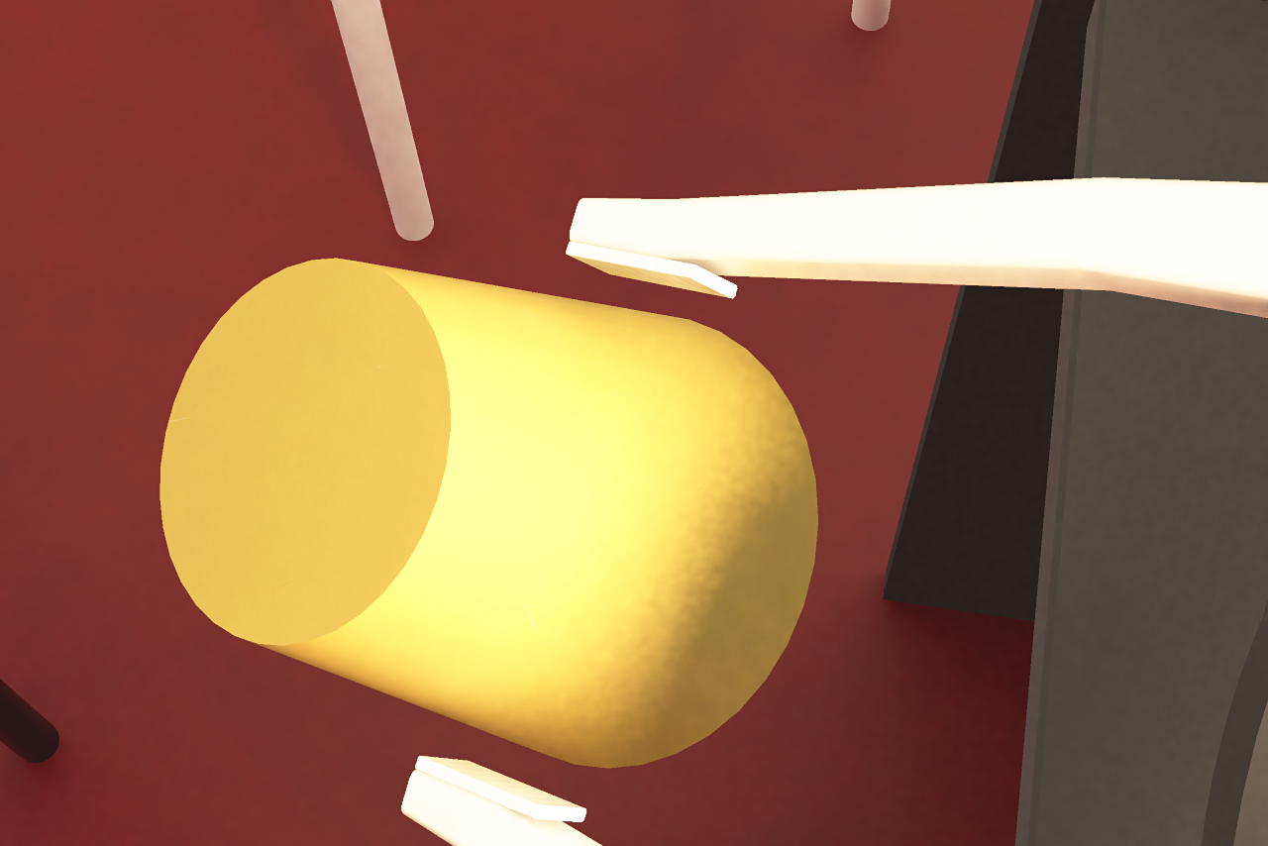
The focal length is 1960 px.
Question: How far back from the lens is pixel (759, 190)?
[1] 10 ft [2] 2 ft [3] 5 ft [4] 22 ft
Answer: 3

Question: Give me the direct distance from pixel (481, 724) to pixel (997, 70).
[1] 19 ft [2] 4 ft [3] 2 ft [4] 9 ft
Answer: 2

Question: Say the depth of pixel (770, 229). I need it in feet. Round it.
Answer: 1 ft

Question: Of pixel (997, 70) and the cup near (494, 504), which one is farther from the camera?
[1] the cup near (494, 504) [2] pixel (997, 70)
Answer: 2

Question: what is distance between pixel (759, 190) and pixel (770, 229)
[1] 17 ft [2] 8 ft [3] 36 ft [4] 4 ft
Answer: 4

